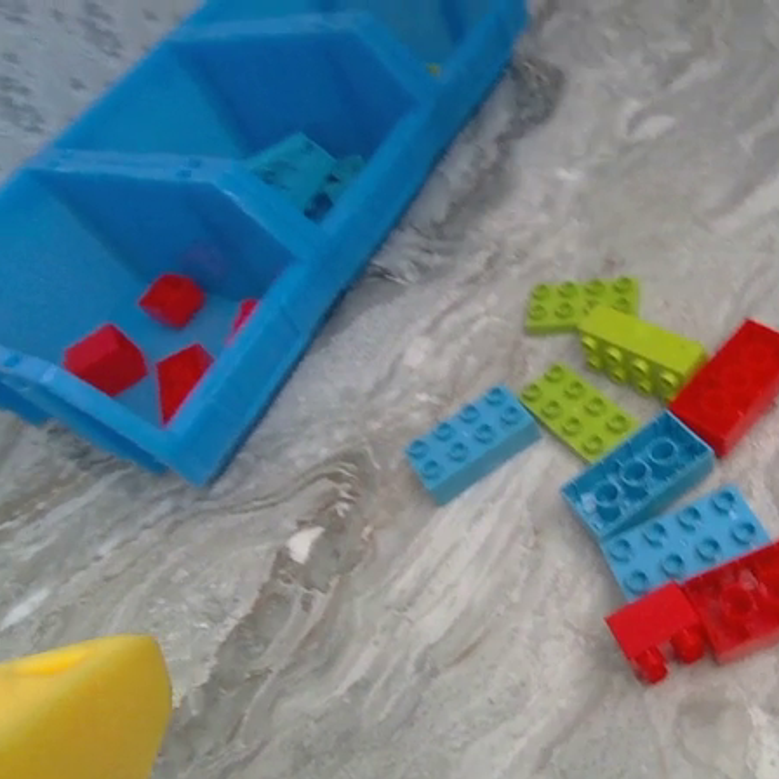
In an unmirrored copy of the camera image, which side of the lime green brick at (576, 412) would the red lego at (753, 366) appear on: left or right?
Right
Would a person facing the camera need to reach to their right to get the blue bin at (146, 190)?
Yes
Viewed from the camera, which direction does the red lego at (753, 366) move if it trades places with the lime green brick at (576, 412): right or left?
Left
